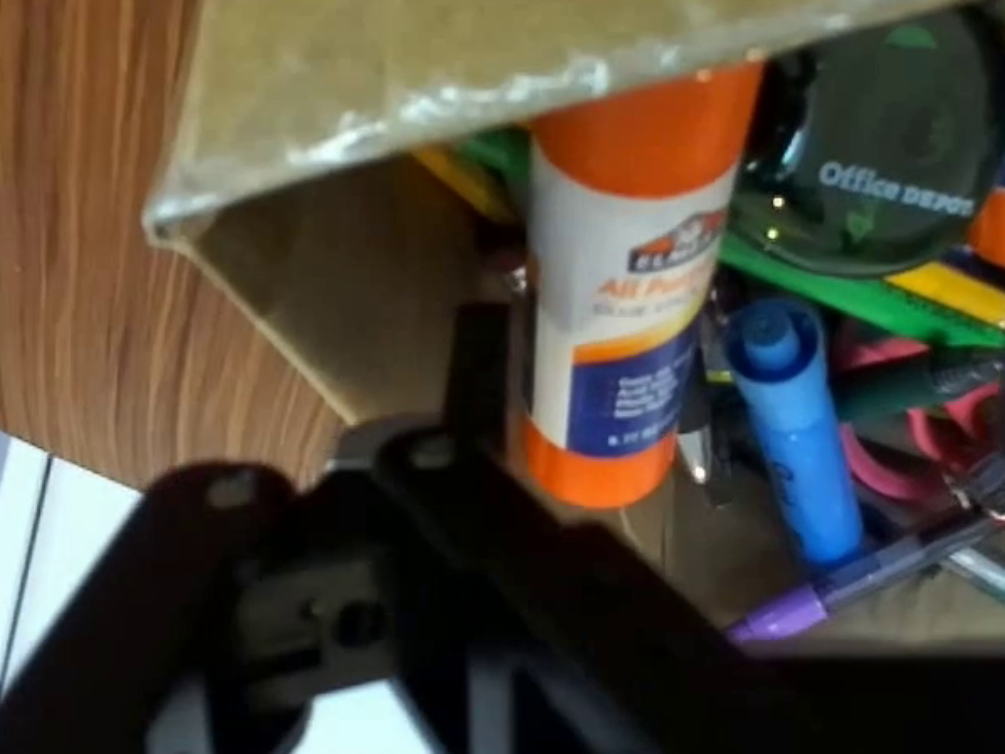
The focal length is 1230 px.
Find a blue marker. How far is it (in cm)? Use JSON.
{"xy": [777, 338], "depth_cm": 22.3}
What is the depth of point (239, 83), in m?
0.134
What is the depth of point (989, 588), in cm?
30.1
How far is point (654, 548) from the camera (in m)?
0.307
